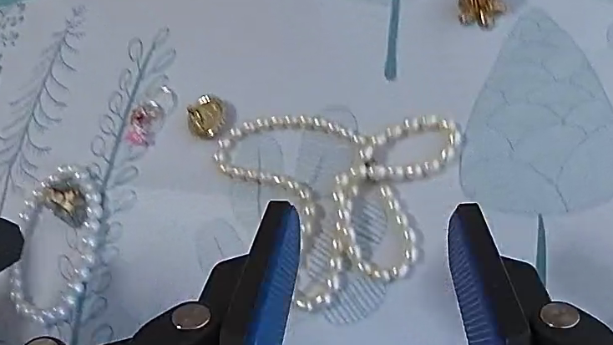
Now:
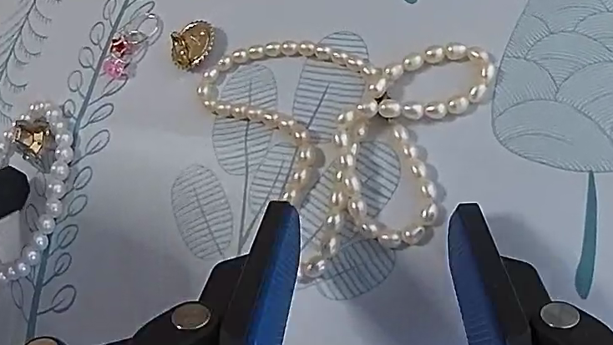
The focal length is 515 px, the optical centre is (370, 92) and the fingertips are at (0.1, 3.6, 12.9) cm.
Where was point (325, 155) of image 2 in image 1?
[325, 210]
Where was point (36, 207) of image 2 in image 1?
[70, 259]
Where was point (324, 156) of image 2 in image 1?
[324, 211]
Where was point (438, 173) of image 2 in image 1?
[418, 221]
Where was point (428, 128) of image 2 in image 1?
[408, 186]
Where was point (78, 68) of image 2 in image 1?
[100, 134]
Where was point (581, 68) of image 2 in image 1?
[532, 130]
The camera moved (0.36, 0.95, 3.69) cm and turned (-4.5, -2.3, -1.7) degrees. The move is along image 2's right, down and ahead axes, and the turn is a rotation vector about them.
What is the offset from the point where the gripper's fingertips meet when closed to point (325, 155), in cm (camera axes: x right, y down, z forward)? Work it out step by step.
Match in image 1: (325, 210)
Lens distortion: small
Without the rotation = (325, 210) rotated by (4.5, 2.3, 1.7) degrees = (343, 167)
Shift in x = 343 - 325 = 18 px
Pixels from centre = 343 - 370 = -27 px
Depth = (focal length · move right - pixels from centre · move ahead) / shift = (515 · 0.36 - (-27) · 3.69) / 18 = (185.4 - (-99.63)) / 18 = 285.03 / 18 = 15.8 cm
Right of the camera = (x - centre x) · depth / focal length = (325 - 370) · 15.8 / 515 = -1.4 cm
Down from the camera = (y - centre y) · depth / focal length = (155 - 92) · 15.8 / 515 = 1.9 cm
Offset = (right, down, depth) - fingertips = (-1.4, 1.9, 15.8) - (0.1, 3.6, 12.9) = (-1.5, -1.7, 2.9) cm
Between the fingers? no
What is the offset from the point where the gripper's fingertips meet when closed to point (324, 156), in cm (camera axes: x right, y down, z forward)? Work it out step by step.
Match in image 1: (324, 211)
Lens distortion: small
Without the rotation = (324, 211) rotated by (4.5, 2.3, 1.7) degrees = (342, 168)
Shift in x = 342 - 324 = 18 px
Pixels from centre = 342 - 370 = -28 px
Depth = (focal length · move right - pixels from centre · move ahead) / shift = (515 · 0.36 - (-28) · 3.69) / 18 = (185.4 - (-103.32)) / 18 = 288.72 / 18 = 16.0 cm
Right of the camera = (x - centre x) · depth / focal length = (324 - 370) · 16.0 / 515 = -1.4 cm
Down from the camera = (y - centre y) · depth / focal length = (156 - 92) · 16.0 / 515 = 2.0 cm
Offset = (right, down, depth) - fingertips = (-1.4, 2.0, 16.0) - (0.1, 3.6, 12.9) = (-1.5, -1.6, 3.1) cm
Between the fingers? no
